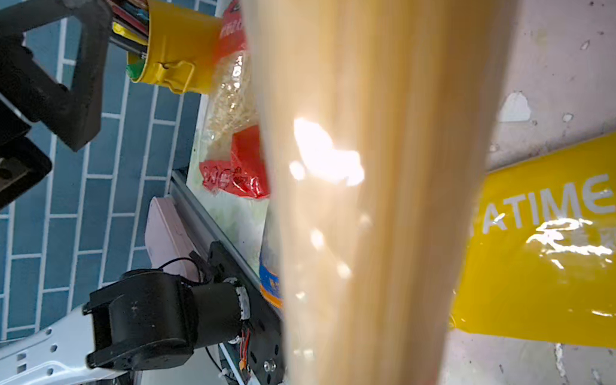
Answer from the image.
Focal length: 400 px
<question>Compute the depth of the spot at (23, 131) in camera coordinates.</question>
<answer>Roughly 19.3 centimeters</answer>
<question>Distance from the spot at (472, 286) to the spot at (23, 131)?</question>
<answer>Roughly 23.8 centimeters</answer>
<question>Now find how far the spot at (255, 179) is from the spot at (95, 63).</question>
<answer>Roughly 18.9 centimeters</answer>
<question>What's the range from the camera to the spot at (96, 80)?</question>
<answer>Roughly 17.6 centimeters</answer>
<question>Estimate the distance from the camera to the spot at (218, 79).</question>
<answer>Roughly 42.7 centimeters</answer>
<question>Could you estimate how far the spot at (564, 176) is from the camera?</question>
<answer>Roughly 17.7 centimeters</answer>
